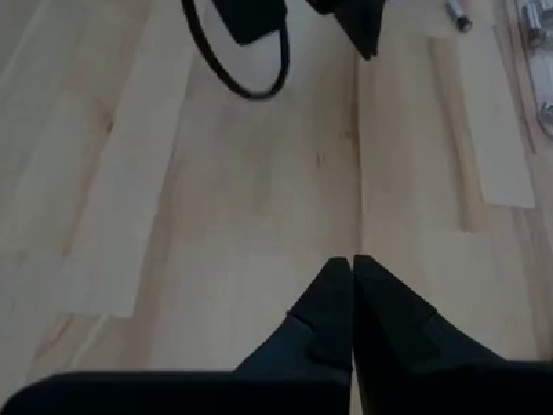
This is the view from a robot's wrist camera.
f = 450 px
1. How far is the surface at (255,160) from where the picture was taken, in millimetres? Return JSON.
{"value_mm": 325}
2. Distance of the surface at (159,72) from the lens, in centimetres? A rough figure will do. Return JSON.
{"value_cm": 36}
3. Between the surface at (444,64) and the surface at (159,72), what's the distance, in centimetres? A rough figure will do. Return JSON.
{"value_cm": 25}
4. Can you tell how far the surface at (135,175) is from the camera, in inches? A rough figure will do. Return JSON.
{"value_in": 12}
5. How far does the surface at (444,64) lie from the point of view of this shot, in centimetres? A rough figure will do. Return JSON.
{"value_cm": 39}
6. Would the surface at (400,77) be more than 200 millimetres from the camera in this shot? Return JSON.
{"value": true}
